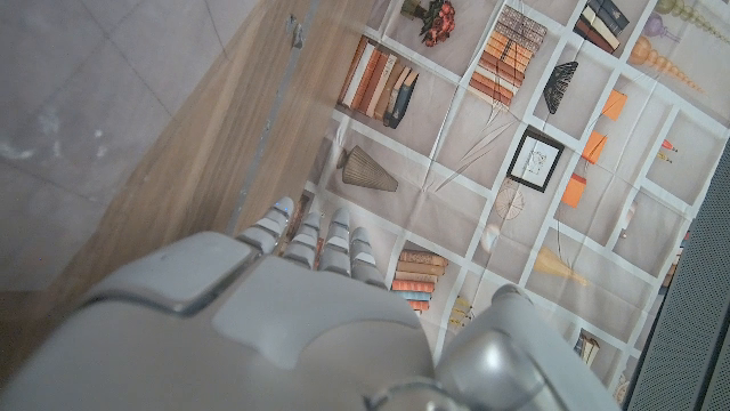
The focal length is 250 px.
How far is pixel (138, 104) from me, looking through this camera? Give it in cm. Number only.
11.2
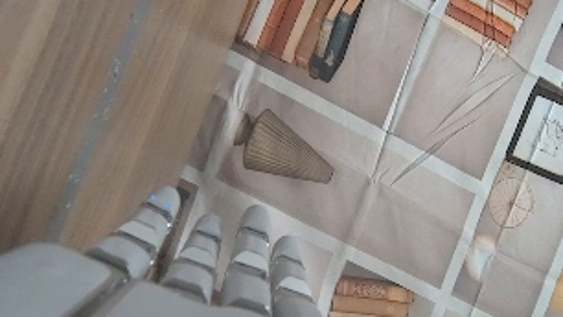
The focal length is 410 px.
How far is pixel (96, 83) from me, looking through this camera? Give it in cm. Number only.
24.2
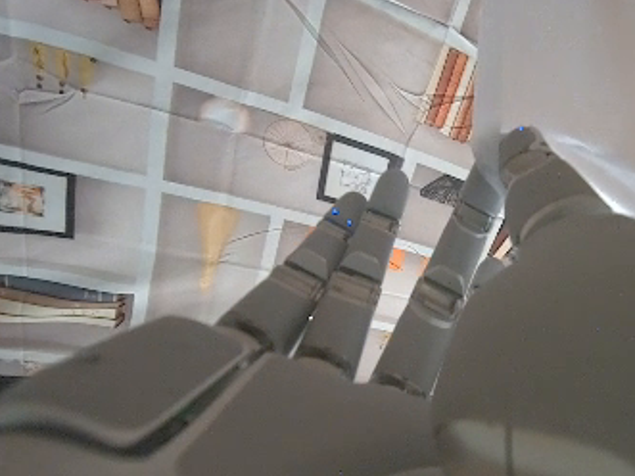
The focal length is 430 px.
How far is pixel (31, 156) from me, looking through this camera? Give it in cm. Number only.
66.3
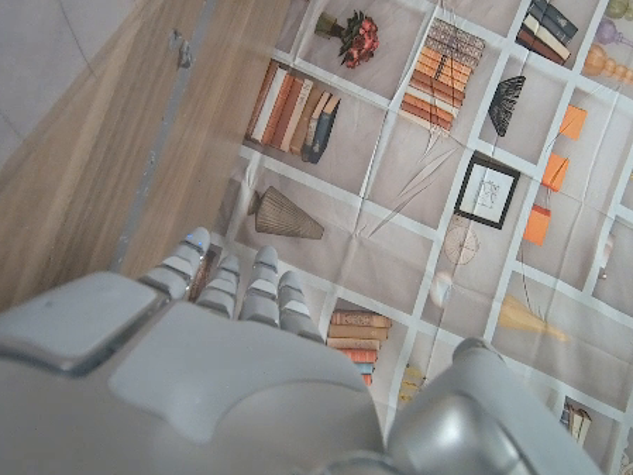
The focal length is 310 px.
How far is pixel (28, 81) from me, looking through this camera? Give it in cm. Number only.
12.9
